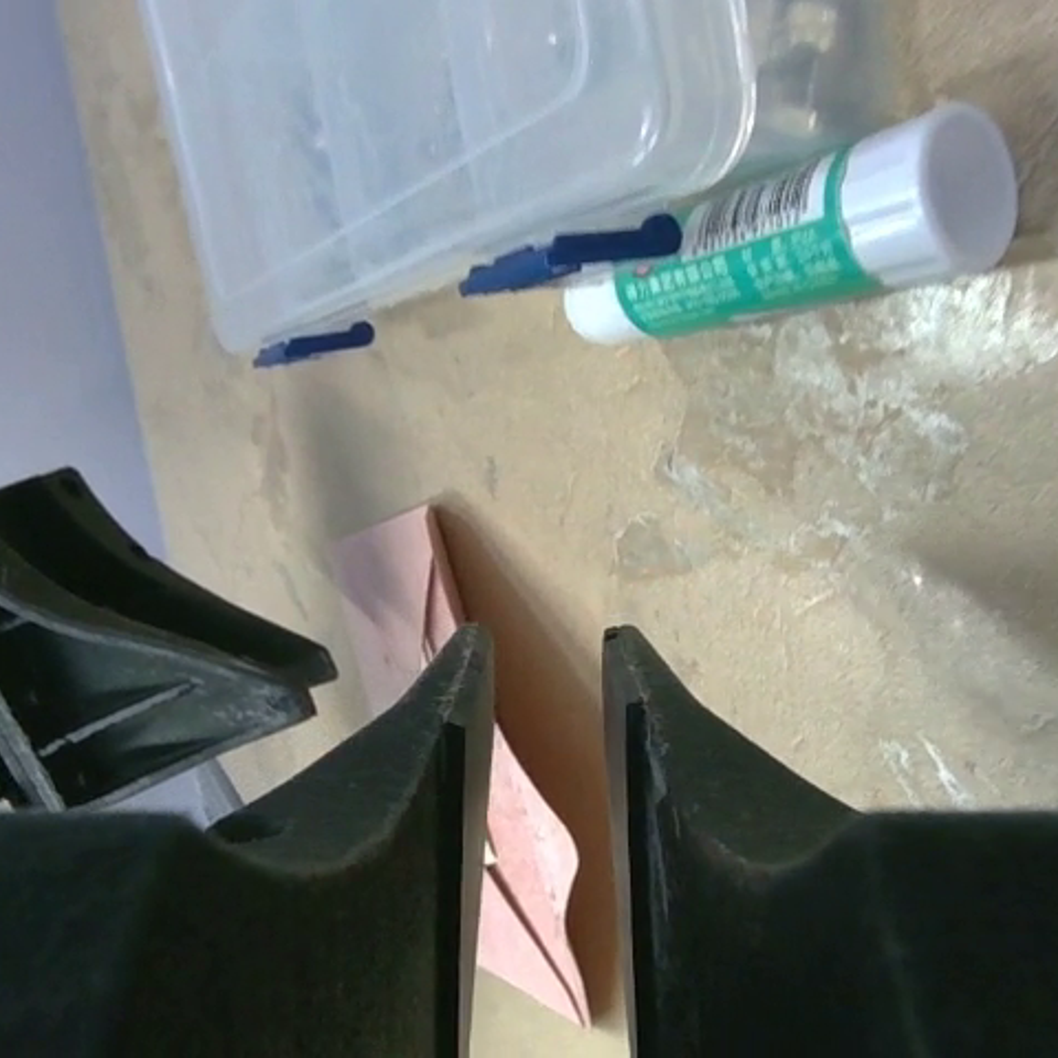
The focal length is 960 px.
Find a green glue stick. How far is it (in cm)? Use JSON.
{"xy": [893, 219], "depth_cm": 11.2}
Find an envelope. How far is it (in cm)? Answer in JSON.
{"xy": [386, 560], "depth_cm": 32.4}
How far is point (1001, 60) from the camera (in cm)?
11.5
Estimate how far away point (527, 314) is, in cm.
21.6
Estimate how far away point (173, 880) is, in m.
0.034
